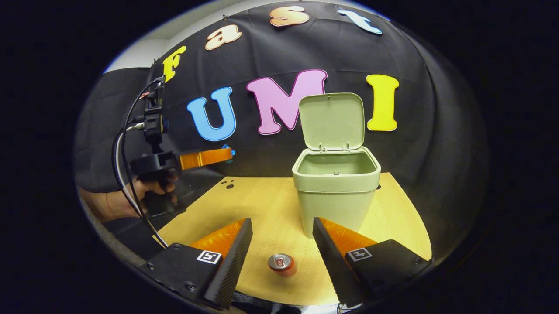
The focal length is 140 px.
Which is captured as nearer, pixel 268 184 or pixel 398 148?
pixel 398 148

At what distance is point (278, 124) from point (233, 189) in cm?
48.8

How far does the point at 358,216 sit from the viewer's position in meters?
0.267

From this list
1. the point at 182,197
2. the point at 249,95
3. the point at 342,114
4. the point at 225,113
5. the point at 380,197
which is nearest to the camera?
the point at 342,114

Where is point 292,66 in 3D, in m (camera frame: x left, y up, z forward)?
(-0.052, 0.446, 0.448)

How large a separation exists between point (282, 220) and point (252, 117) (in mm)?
527

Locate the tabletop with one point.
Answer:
(270, 205)

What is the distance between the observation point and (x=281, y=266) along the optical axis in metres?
0.203

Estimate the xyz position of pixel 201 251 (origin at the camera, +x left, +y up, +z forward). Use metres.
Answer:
(0.054, -0.070, 0.066)

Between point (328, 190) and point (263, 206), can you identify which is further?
point (263, 206)

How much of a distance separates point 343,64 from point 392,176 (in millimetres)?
680

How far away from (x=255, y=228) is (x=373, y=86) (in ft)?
2.599

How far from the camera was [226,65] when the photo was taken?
48.3 cm

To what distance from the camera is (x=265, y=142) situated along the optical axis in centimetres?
68.7

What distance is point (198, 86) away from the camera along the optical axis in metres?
0.552

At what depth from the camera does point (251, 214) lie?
54.6 centimetres

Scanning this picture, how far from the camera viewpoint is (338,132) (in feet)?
1.291

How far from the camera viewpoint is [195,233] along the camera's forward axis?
0.438m
